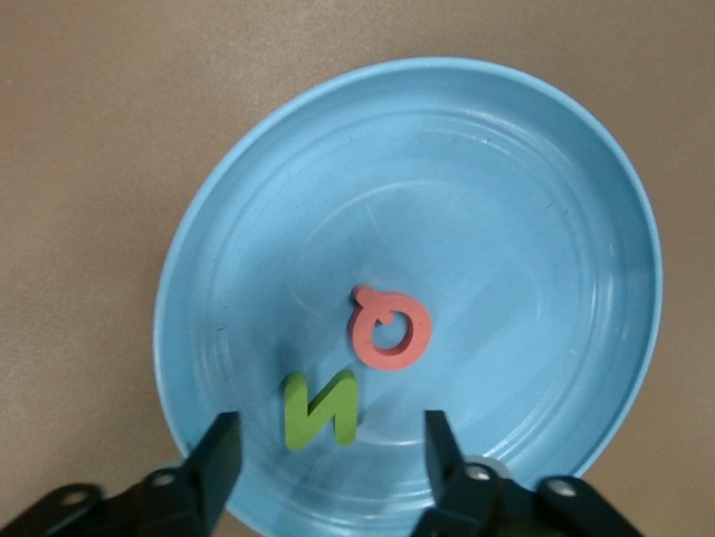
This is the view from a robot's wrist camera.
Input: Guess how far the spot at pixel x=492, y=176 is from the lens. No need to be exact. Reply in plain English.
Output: Roughly 0.17 m.
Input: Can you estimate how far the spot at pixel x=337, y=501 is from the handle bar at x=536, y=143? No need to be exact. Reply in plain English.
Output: I don't see the handle bar anywhere in the frame.
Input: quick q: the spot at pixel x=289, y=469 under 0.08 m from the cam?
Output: No.
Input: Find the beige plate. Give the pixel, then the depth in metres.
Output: There isn't a beige plate in this view.
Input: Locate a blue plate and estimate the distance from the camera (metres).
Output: x=502, y=169, 0.17 m
